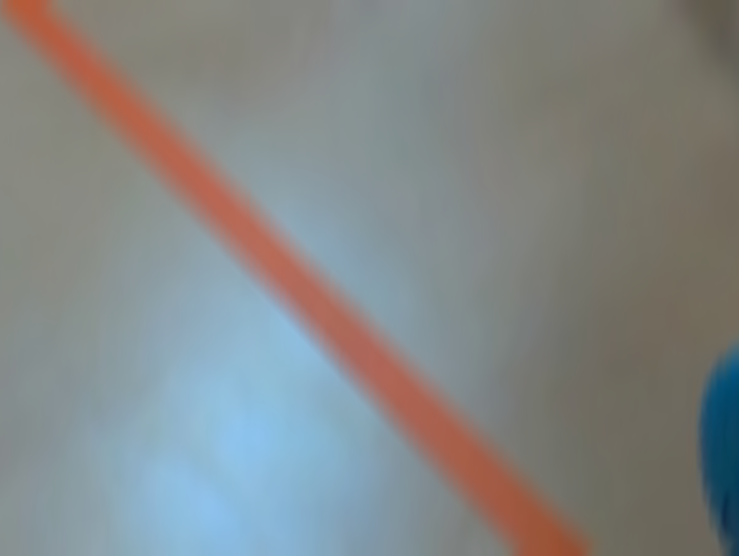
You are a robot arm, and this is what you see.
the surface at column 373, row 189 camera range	41.9 cm
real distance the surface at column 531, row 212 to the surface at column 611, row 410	9.7 cm
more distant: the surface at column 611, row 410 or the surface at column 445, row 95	The surface at column 445, row 95
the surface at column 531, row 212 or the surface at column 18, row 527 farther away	The surface at column 531, row 212
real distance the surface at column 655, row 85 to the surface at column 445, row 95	10.0 cm
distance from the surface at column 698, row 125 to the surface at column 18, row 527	34.2 cm
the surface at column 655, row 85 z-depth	47.9 cm
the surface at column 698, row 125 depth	46.5 cm
